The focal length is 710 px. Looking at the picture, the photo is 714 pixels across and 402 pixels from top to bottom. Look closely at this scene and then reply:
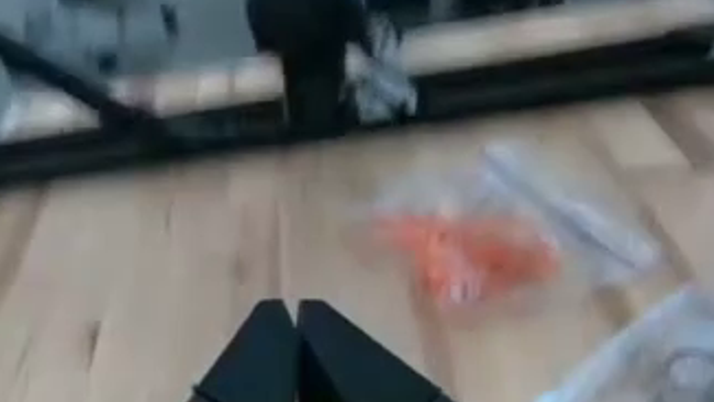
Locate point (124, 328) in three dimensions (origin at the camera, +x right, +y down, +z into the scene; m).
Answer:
(-0.165, 0.090, 0.484)

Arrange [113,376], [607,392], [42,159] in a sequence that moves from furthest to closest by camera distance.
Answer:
[42,159], [113,376], [607,392]

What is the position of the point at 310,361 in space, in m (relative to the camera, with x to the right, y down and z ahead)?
(-0.006, 0.020, 0.089)

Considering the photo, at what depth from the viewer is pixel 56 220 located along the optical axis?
23.55 inches

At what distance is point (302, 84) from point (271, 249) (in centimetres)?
15.6

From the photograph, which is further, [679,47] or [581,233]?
[679,47]

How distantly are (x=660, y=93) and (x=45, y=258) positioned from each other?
0.535 meters

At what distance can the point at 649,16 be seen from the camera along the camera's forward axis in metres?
0.751

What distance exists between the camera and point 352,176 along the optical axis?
0.606m

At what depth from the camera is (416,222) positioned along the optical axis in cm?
52.6

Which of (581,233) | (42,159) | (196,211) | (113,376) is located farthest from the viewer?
(42,159)

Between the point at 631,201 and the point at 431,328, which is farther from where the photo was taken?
the point at 631,201

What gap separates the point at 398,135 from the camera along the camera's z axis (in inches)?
25.52

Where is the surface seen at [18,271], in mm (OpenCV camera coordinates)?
(-276, 57, 547)

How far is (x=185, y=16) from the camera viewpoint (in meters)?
2.778

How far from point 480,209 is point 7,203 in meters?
0.425

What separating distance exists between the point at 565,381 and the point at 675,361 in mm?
59

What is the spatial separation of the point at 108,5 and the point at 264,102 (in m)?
2.276

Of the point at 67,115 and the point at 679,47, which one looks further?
the point at 67,115

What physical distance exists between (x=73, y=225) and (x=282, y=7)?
25.5cm

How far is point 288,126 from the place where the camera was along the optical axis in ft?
2.137

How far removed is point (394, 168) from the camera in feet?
2.003

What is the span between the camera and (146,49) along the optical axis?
257.1 cm
